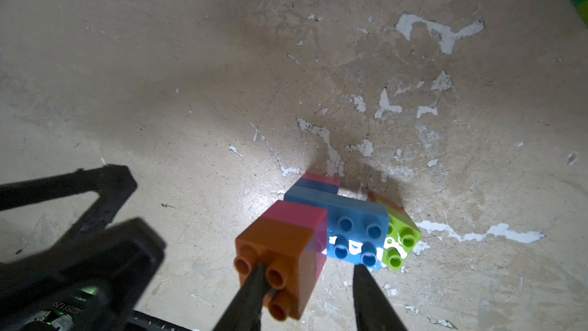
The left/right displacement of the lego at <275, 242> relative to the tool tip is 15 millimetres left.
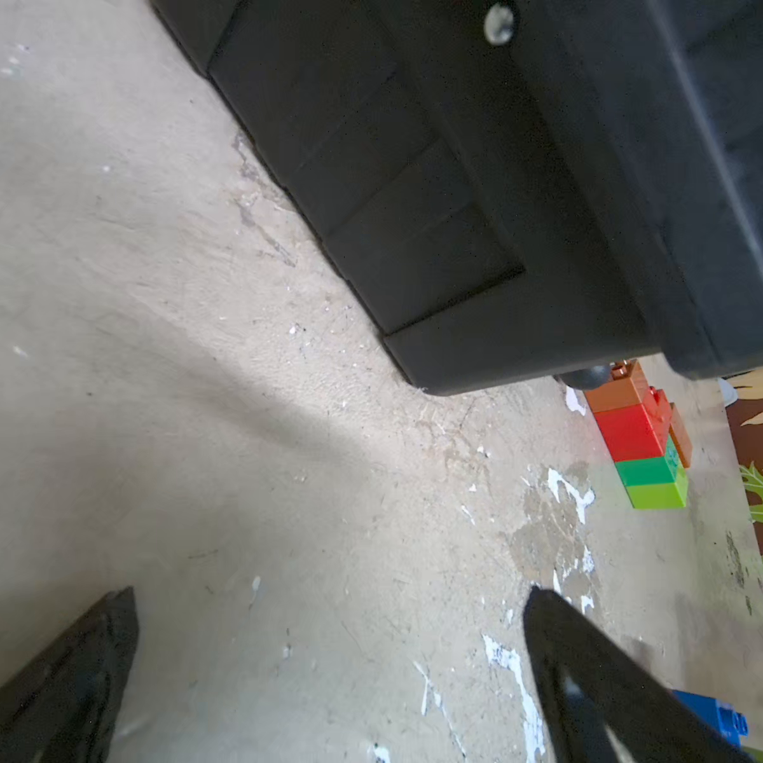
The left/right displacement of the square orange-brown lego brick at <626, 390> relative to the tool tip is 199 millimetres right.
